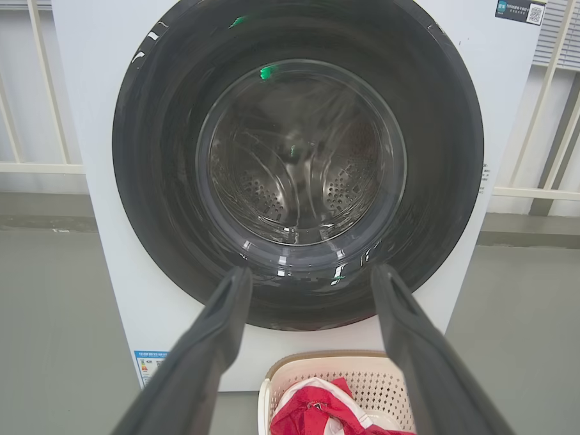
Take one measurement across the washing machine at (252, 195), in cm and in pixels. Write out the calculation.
Real size: about 61.2 cm
Endpoints: (91, 195), (489, 195)
Size in the image = 489 - 91 = 398 px
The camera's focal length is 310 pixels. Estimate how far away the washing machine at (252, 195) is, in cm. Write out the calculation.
Distance from the camera = focal length * real size / size in the image = 310 * 61.2 / 398 = 47.7 cm
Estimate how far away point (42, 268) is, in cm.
106.0
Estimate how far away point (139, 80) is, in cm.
36.2
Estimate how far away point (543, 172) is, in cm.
156.9
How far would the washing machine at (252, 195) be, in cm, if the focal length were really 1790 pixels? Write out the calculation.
Distance from the camera = focal length * real size / size in the image = 1790 * 61.2 / 398 = 275.2 cm
